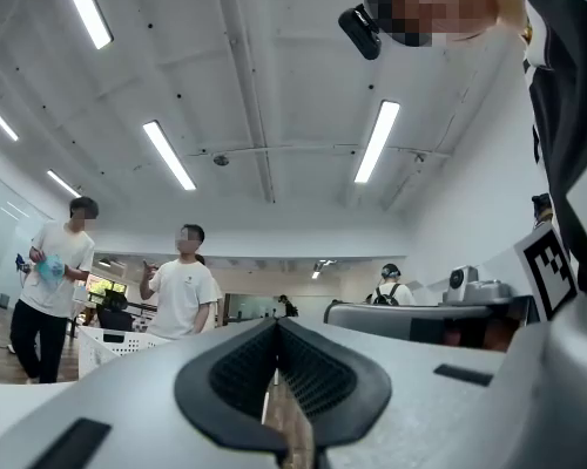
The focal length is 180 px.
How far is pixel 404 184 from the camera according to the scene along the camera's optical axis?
292.0 centimetres

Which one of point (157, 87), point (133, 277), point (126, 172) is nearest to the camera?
point (157, 87)

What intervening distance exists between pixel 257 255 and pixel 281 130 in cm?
223.8

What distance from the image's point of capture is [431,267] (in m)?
2.756

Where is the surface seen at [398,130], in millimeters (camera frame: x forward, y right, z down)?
(2317, 1653, -1591)

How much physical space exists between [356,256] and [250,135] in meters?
2.827

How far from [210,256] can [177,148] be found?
2.181 m

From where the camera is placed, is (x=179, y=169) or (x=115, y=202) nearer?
(x=179, y=169)

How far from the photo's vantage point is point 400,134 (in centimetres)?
236.5

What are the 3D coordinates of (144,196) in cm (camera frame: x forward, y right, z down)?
(362.5, -383.6, -100.1)

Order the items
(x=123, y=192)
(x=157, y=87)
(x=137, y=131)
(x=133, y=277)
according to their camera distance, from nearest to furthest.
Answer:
(x=157, y=87), (x=137, y=131), (x=123, y=192), (x=133, y=277)

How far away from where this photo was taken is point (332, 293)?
511.6cm

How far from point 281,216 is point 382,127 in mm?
2476

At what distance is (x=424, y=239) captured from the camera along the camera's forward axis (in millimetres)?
2985

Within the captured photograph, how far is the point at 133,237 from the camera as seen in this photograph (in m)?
3.404

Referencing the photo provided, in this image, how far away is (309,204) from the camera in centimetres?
376.8

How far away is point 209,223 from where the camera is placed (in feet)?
11.737

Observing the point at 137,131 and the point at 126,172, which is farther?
the point at 126,172

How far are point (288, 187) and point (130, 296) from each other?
265.98 inches

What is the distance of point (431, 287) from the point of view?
272.2 centimetres

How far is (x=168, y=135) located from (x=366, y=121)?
320.3 cm

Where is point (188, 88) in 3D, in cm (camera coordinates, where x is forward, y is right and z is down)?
(174.3, -139.5, -202.5)

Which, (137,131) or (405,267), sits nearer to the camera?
(137,131)
